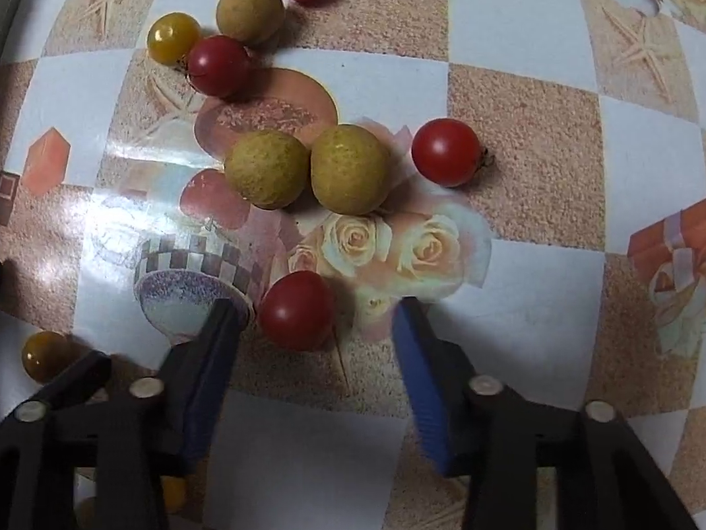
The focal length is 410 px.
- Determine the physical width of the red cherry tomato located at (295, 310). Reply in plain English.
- 2.3 centimetres, roughly.
